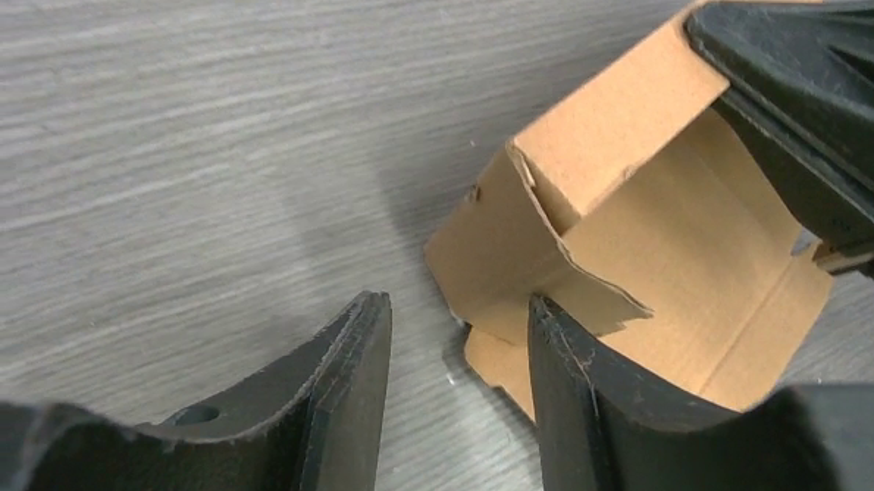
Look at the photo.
Right now, the box at 627,208 is 107 mm from the gripper tips.
